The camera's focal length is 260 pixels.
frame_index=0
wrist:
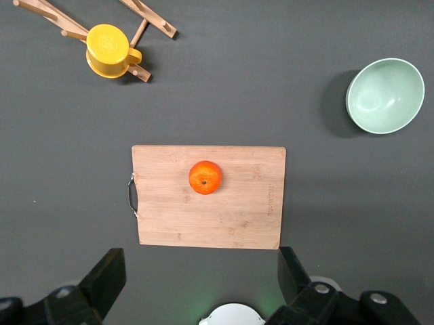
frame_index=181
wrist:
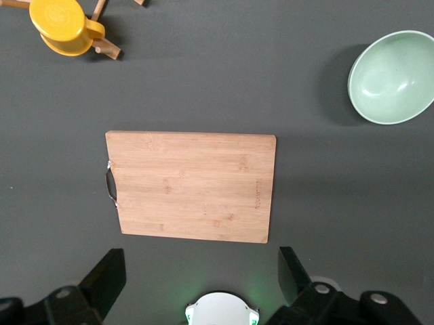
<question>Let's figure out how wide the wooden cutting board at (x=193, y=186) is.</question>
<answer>Approximately 33 cm</answer>
